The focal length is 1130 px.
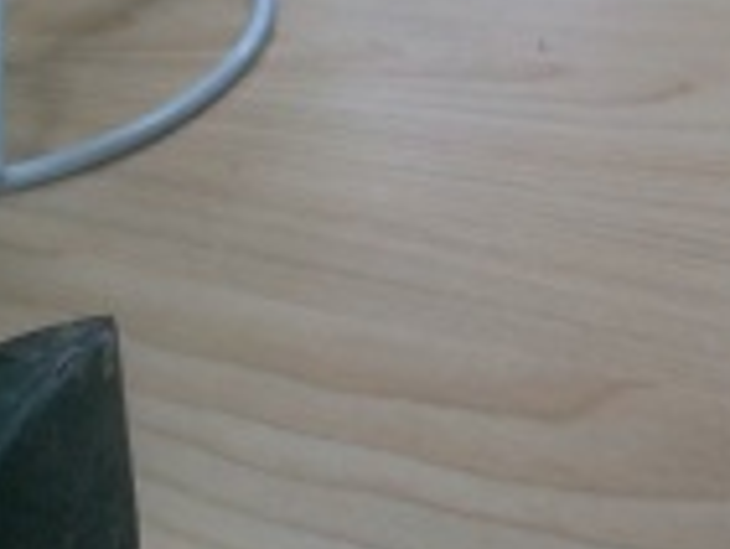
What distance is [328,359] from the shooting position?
0.726 feet

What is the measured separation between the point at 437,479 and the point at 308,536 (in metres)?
0.024

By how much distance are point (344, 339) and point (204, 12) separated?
14.6 cm

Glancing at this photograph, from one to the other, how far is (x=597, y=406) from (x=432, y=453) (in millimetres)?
31

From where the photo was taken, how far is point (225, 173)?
10.81 inches

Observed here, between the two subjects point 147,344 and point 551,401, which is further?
point 147,344

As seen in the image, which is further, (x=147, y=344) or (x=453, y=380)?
(x=147, y=344)

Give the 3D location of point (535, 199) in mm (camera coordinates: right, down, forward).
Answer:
(38, -16, 245)

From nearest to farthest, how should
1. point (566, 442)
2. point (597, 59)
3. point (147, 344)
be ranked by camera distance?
point (566, 442) → point (147, 344) → point (597, 59)

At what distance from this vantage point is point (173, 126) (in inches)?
11.47

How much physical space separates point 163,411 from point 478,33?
0.139m

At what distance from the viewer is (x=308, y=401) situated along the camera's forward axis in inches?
8.45

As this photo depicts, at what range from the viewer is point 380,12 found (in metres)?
0.317

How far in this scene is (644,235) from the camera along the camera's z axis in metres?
0.230

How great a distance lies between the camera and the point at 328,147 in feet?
0.899

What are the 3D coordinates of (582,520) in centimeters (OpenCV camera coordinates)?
(3.6, 4.1, 18.3)

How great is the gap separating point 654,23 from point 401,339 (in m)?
0.123

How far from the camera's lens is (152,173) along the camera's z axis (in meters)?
0.280

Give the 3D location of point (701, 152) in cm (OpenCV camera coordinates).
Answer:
(7.6, -2.7, 24.6)

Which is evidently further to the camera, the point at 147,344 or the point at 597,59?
the point at 597,59

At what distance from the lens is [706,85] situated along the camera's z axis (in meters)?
0.264

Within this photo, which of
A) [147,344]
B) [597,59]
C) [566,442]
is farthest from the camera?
[597,59]
